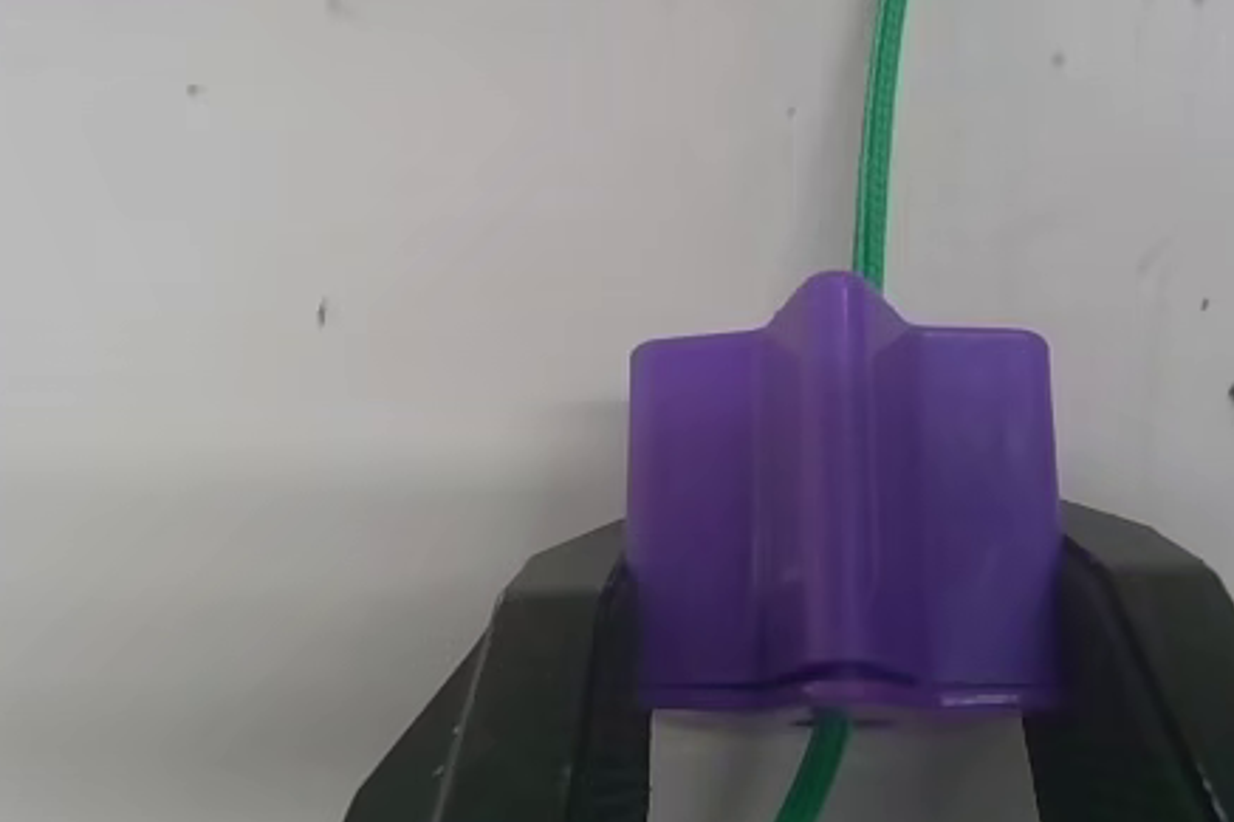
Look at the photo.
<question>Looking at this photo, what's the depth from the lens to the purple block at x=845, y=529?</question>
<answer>77 millimetres or so.</answer>
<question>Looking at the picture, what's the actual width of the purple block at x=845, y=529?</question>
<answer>Approximately 32 millimetres.</answer>
